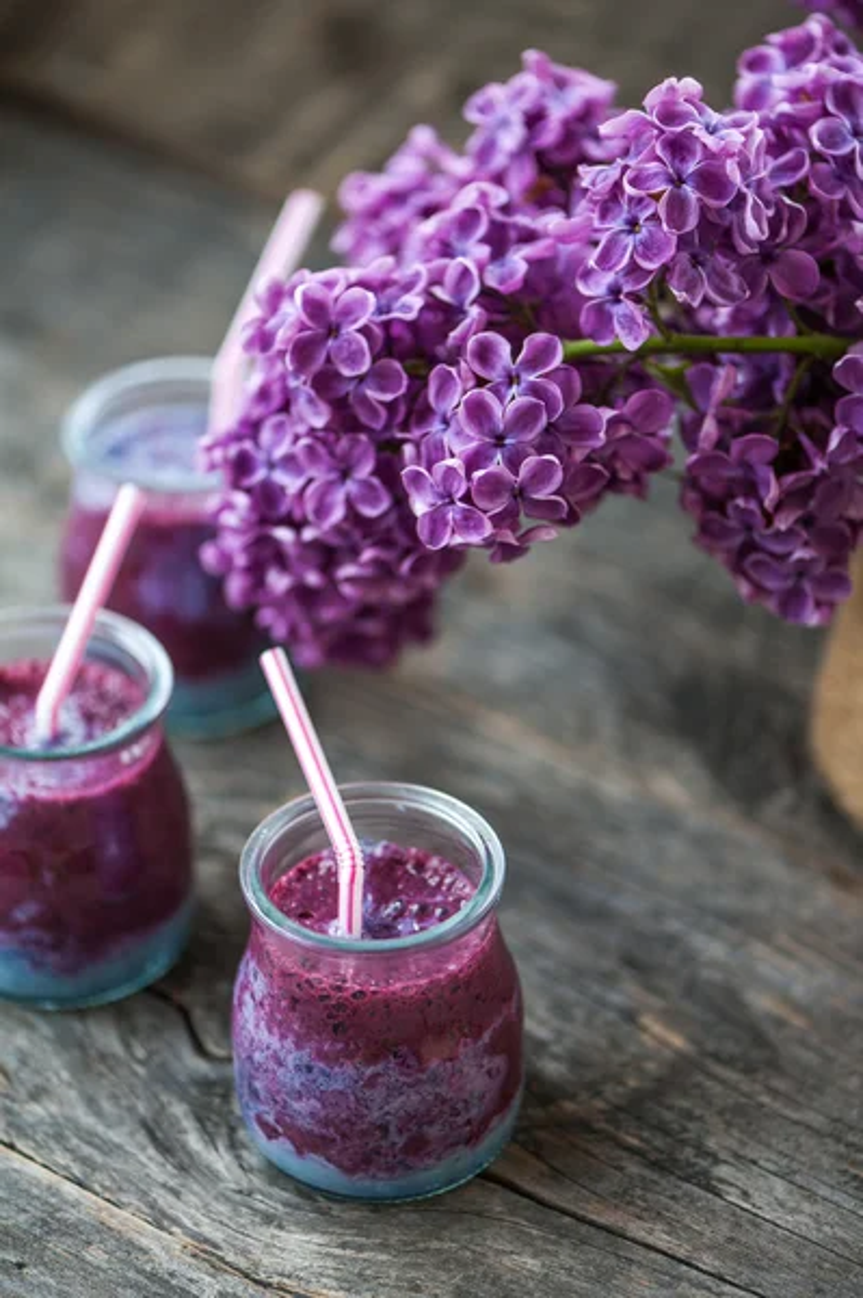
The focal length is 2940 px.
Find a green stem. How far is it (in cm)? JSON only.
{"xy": [712, 347], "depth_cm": 69.7}
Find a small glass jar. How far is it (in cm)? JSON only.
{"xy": [377, 1013], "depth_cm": 67.6}
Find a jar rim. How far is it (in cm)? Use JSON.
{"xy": [353, 801], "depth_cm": 72.3}
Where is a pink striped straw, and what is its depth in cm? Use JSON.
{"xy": [321, 788], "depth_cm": 69.9}
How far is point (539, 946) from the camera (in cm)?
78.7
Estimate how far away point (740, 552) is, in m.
0.731
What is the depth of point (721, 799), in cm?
84.7
